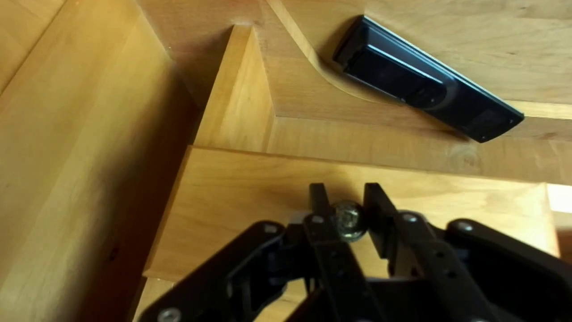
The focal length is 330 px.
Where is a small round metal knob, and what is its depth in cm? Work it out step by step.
Location: (350, 220)
Edge pixels: (345, 200), (354, 240)
Apparent size = √((354 − 345)² + (240 − 200)²) = 41 px
Physical size ≈ 2.0 cm
Depth = focal length × physical size / apparent size = 330 × 2.0 / 41 = 16.1 cm
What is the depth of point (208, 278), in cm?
9.2
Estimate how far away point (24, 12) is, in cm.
19.9
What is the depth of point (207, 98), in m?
0.39
